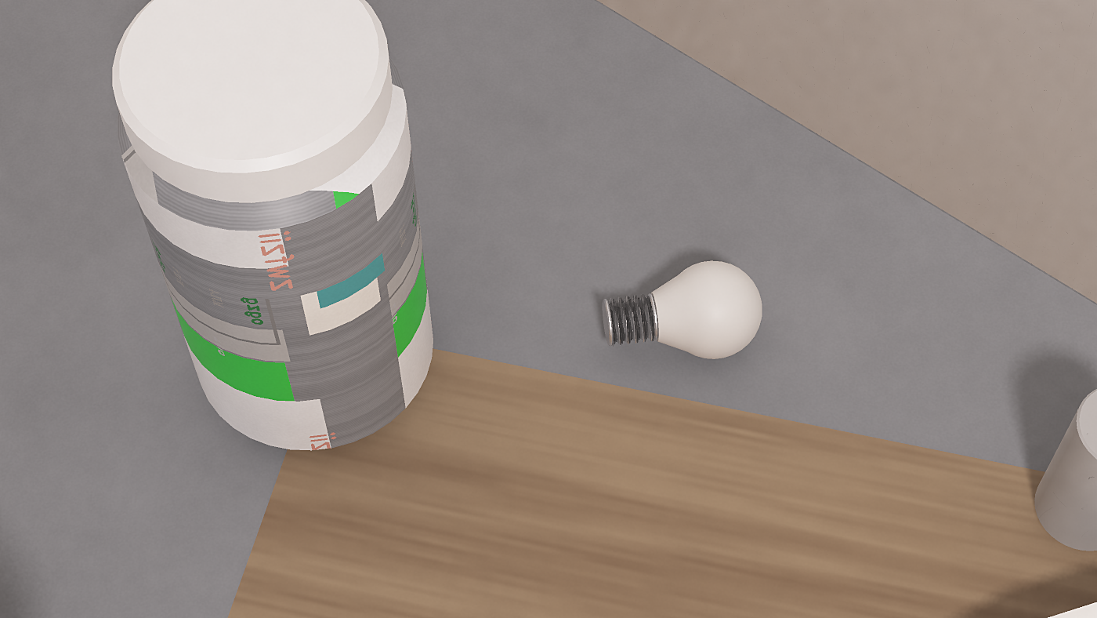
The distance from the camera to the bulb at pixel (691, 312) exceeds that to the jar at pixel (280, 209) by 92 mm.
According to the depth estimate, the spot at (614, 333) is 489 mm from the camera.
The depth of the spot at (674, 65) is 561 mm.
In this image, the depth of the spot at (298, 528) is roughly 474 mm.
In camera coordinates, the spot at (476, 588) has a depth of 464 mm.
